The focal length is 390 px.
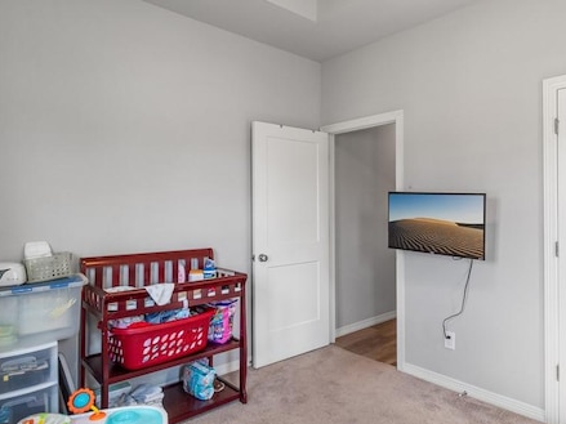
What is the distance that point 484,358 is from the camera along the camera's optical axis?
8.15ft

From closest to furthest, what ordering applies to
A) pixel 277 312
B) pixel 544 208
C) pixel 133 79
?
1. pixel 544 208
2. pixel 133 79
3. pixel 277 312

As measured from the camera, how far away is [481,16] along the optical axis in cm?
252

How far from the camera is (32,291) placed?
207cm

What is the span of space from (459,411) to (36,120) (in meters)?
3.11

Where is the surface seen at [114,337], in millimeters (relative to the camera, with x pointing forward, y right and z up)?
(2312, -931, -706)

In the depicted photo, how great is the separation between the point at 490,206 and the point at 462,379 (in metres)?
1.24

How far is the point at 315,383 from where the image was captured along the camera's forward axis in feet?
9.42

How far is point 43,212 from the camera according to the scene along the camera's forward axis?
2482 mm

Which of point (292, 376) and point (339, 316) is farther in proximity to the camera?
point (339, 316)

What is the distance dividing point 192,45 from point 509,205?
2.52 metres

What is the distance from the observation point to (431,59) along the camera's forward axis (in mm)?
2828

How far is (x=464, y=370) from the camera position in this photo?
102 inches

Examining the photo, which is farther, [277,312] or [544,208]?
[277,312]

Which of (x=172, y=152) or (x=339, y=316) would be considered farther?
(x=339, y=316)

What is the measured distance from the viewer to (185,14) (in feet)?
9.84

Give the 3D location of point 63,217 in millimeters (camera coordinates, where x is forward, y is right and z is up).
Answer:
(2541, -1297, -36)

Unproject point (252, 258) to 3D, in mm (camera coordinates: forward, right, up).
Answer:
(3335, -243, -394)

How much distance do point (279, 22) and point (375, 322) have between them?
315 centimetres

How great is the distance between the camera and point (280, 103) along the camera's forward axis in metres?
3.55

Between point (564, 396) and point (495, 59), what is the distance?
7.01 ft

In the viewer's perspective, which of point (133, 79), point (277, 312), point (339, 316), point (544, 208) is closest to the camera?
point (544, 208)

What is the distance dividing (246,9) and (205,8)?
29 centimetres
